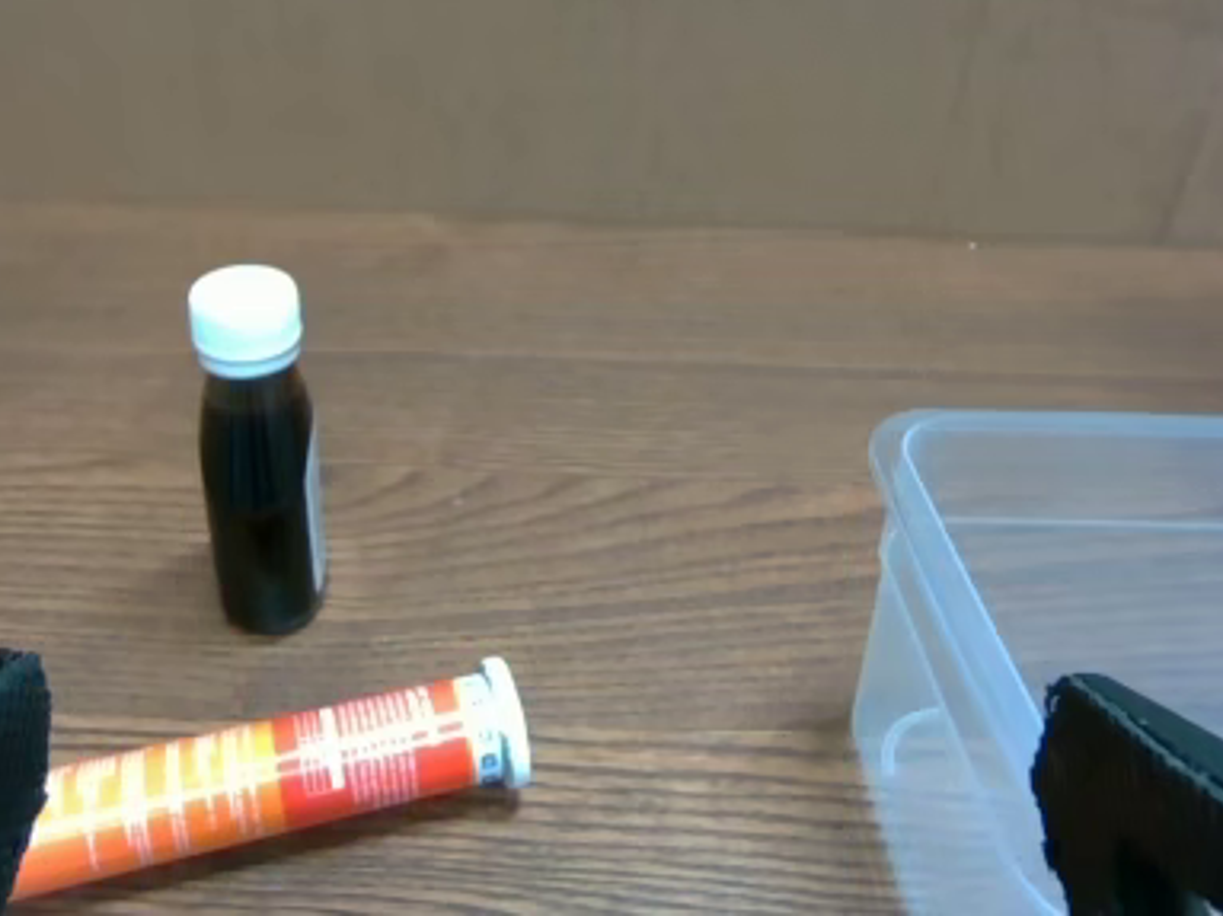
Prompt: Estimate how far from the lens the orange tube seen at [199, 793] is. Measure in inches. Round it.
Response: 10

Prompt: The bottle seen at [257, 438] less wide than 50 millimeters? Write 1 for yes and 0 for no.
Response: 1

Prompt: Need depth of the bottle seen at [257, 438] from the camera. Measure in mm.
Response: 291

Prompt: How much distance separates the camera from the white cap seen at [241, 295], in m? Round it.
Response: 0.28

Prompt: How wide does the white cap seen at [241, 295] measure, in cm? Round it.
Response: 3

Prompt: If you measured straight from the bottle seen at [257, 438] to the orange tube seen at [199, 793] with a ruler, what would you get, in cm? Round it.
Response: 9

